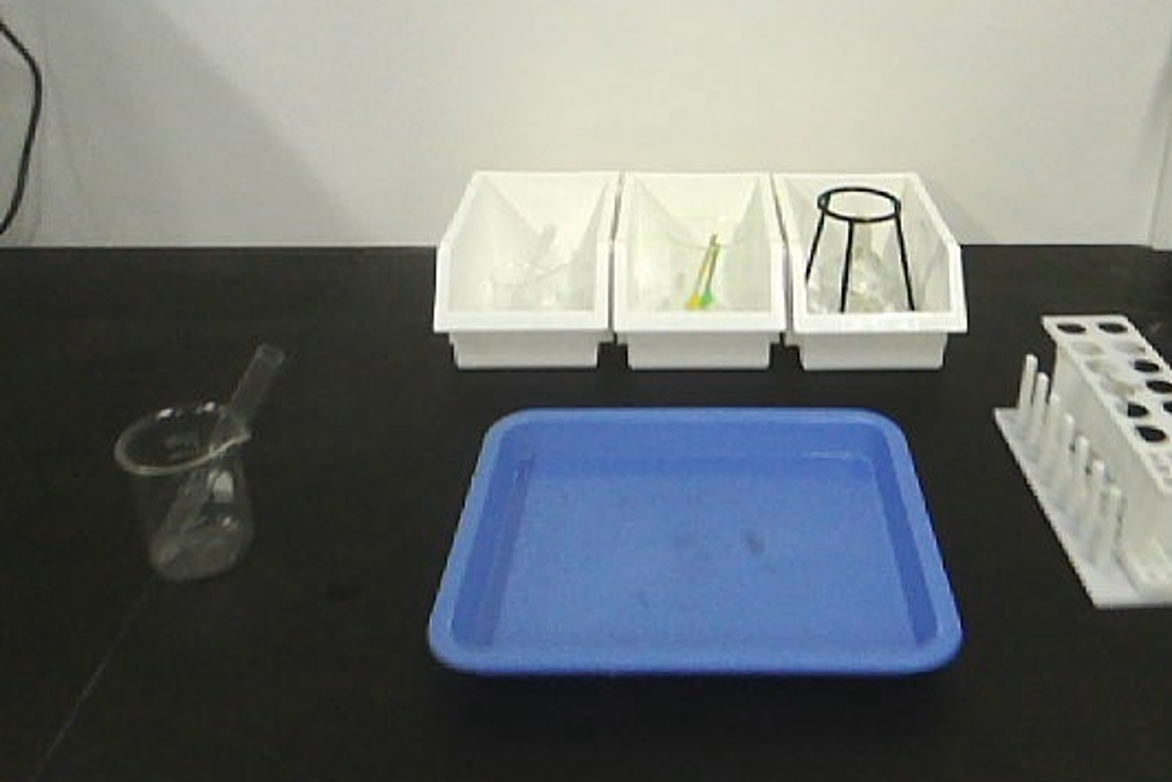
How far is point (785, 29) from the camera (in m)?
1.142
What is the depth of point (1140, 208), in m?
1.236
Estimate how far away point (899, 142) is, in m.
1.188
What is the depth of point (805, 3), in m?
1.129
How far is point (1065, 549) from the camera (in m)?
0.789
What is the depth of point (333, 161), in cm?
119.5
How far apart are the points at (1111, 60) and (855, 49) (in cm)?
27.7
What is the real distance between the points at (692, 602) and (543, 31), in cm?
64.1
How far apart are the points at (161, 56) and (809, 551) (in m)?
0.864
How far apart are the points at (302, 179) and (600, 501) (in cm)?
59.8
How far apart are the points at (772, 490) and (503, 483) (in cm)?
20.6
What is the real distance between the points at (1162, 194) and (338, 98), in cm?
91.7
